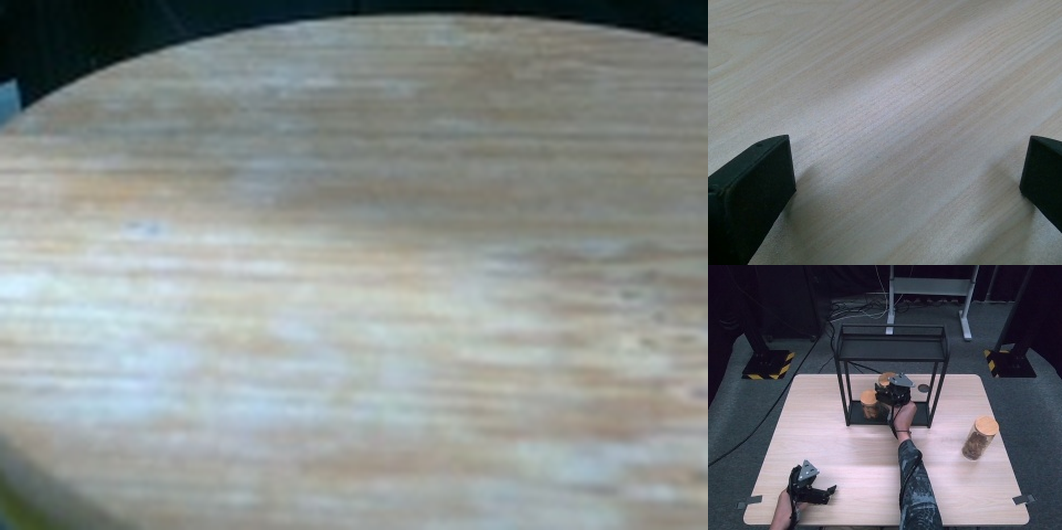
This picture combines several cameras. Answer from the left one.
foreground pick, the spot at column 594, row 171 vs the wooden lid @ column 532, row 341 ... wooden lid @ column 532, row 341
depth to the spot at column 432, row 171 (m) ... 0.084
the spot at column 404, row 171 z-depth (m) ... 0.084
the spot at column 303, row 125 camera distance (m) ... 0.091
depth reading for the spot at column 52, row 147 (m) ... 0.085
